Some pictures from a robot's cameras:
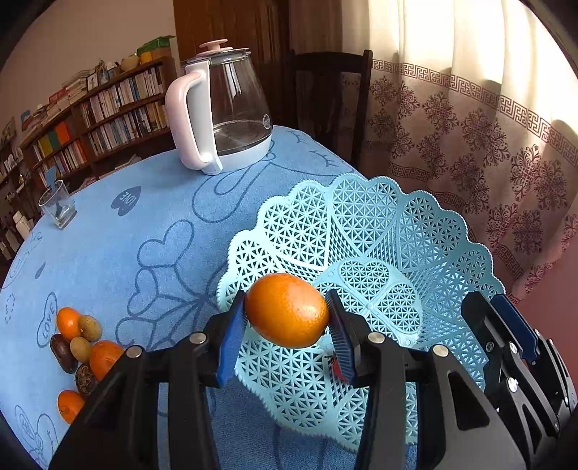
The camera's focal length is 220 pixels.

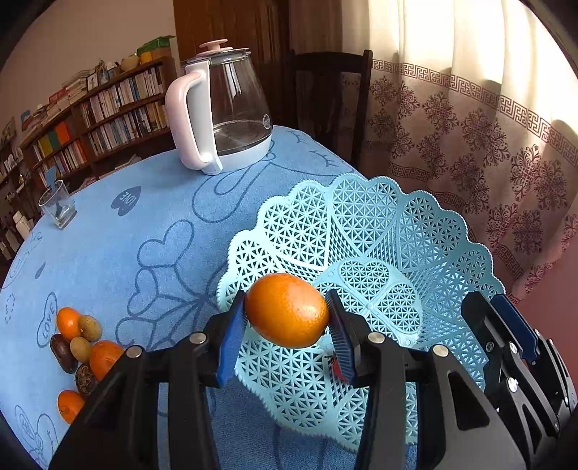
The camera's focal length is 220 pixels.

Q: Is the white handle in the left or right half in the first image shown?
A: left
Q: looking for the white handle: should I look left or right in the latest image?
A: left
